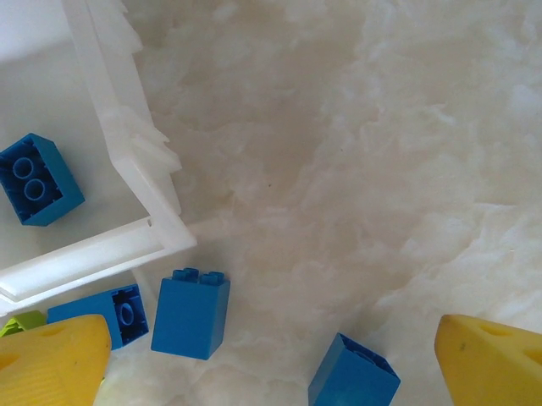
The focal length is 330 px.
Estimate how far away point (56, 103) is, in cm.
22.9
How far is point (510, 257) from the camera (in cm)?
19.4
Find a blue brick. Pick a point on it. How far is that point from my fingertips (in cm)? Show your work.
Where the fingertips would meet: at (273, 332), depth ~ 9.3 cm
Blue brick: at (192, 300), depth ~ 17.7 cm
Ahead = object depth - fingertip depth = 17.7 - 9.3 = 8.4 cm
Right of the fingertips ~ -4.2 cm
Down from the fingertips ~ 1.5 cm
Total distance = sqrt(ahead**2 + right**2 + down**2) = sqrt(8.4**2 + (-4.2)**2 + 1.5**2) = 9.5 cm
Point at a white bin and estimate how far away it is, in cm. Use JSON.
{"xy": [70, 85], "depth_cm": 22.9}
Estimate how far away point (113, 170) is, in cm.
22.0
